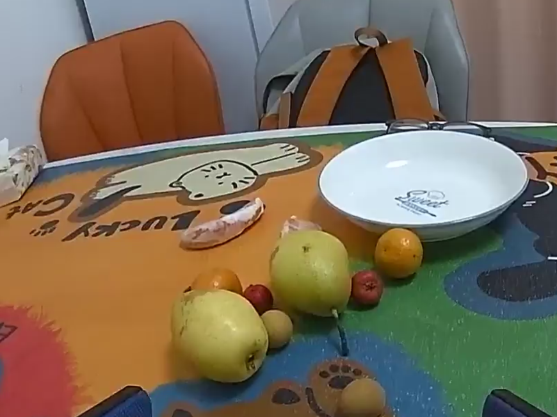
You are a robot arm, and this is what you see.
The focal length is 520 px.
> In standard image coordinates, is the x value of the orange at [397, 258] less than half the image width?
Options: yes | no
no
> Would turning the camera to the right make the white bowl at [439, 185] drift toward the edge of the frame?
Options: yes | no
no
